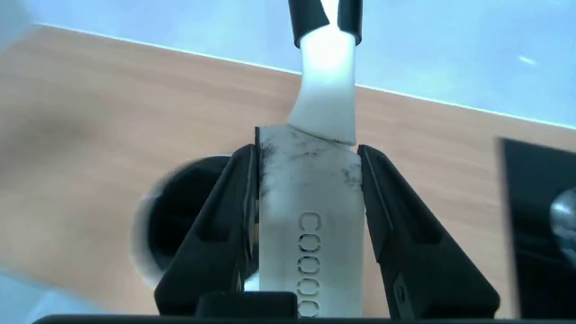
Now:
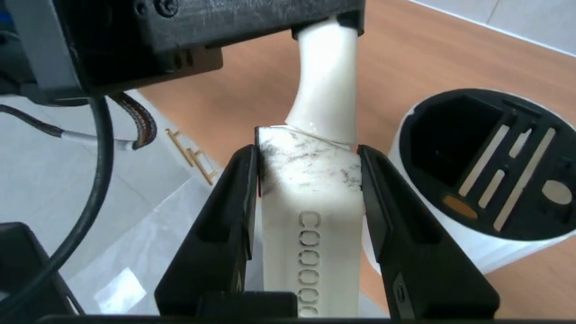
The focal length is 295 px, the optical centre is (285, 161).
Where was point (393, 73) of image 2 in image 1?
[214, 128]
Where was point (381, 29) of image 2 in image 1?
[200, 88]
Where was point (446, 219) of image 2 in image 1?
hidden
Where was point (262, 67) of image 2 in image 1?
[84, 150]
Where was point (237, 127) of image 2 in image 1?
[59, 225]
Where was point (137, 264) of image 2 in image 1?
out of view
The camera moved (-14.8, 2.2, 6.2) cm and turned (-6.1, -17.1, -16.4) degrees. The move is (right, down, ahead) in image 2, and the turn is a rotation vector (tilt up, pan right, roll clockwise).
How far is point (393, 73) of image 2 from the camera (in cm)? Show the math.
In image 1: (214, 128)
Lens distortion: small
Without the rotation = (214, 128) rotated by (6.1, 17.1, 16.4) degrees = (318, 91)
Parallax in x = 318 - 393 = -75 px
Pixels from centre = 318 - 285 = 33 px
Depth = (focal length * move right - pixels from centre * move ahead) / parallax = (295 * (-14.8) - 33 * 6.2) / (-75) = (-4366 - 204.6) / (-75) = -4570.6 / (-75) = 60.9 cm
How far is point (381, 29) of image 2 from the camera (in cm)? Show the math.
In image 1: (200, 88)
Lens distortion: small
Without the rotation = (200, 88) rotated by (6.1, 17.1, 16.4) degrees = (316, 48)
Parallax in x = 316 - 381 = -65 px
Pixels from centre = 316 - 285 = 31 px
Depth = (focal length * move right - pixels from centre * move ahead) / parallax = (295 * (-14.8) - 31 * 6.2) / (-65) = (-4366 - 192.2) / (-65) = -4558.2 / (-65) = 70.1 cm
